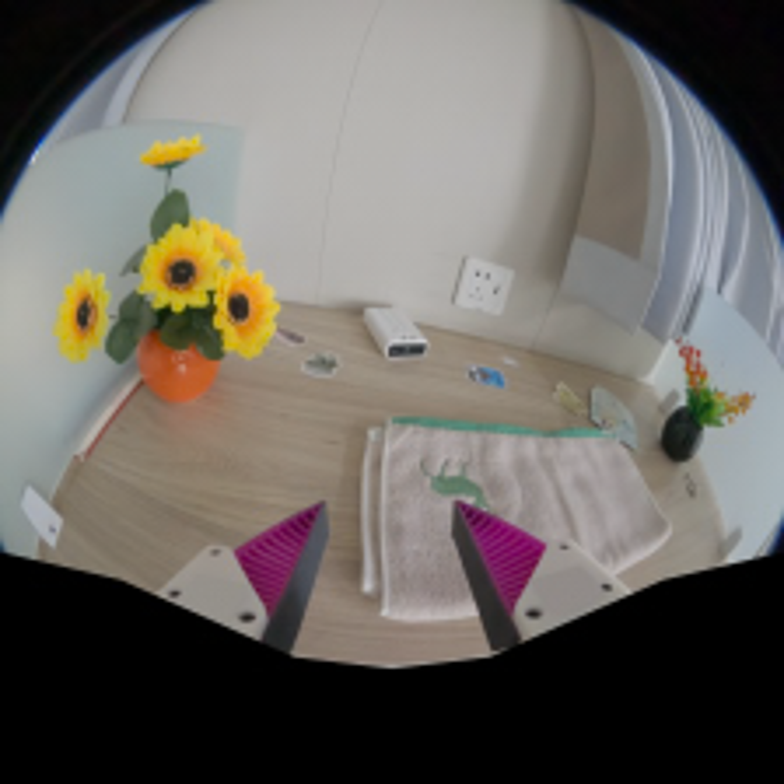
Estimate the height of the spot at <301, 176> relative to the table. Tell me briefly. It's 9.0 in up.
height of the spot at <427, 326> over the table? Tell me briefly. Its height is 0.0 in.
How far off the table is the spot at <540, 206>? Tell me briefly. It's 10.3 in up.
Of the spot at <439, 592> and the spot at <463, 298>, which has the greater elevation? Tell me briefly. It's the spot at <463, 298>.
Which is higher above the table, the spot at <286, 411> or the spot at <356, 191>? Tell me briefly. The spot at <356, 191> is higher.
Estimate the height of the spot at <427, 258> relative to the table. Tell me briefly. It's 4.6 in up.
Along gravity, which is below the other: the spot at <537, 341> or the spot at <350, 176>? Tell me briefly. It's the spot at <537, 341>.
